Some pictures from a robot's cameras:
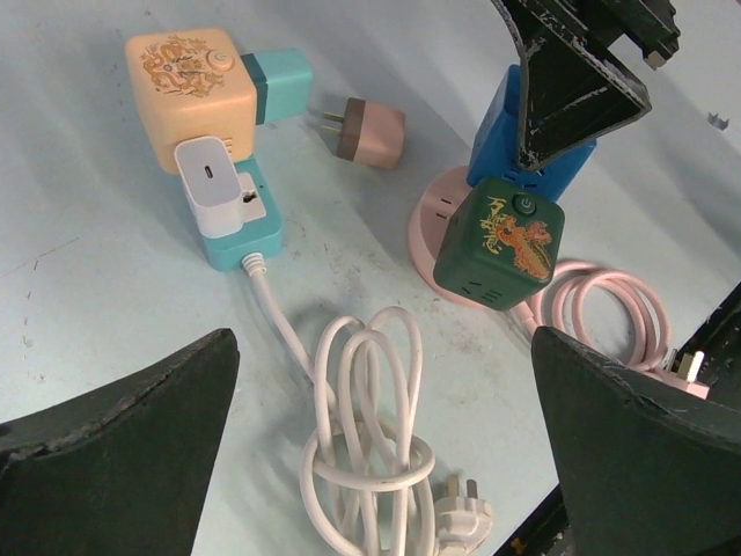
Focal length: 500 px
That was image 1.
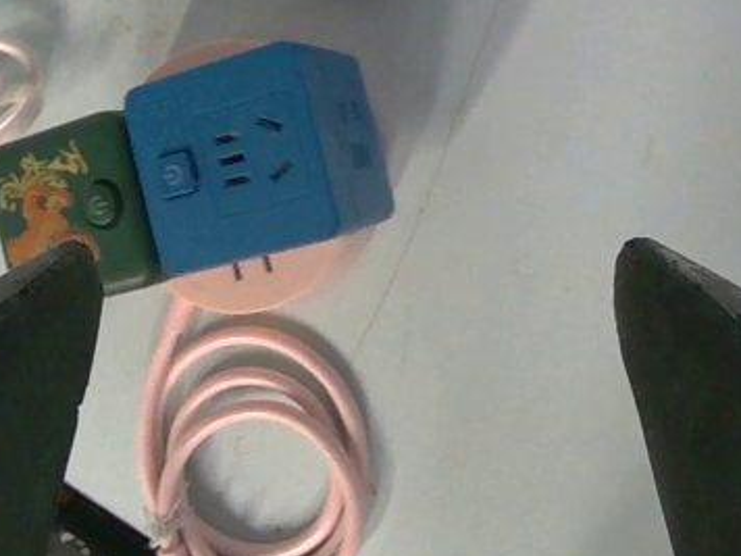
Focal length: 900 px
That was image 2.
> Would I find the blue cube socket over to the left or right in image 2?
left
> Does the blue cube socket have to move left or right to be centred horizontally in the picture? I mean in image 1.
left
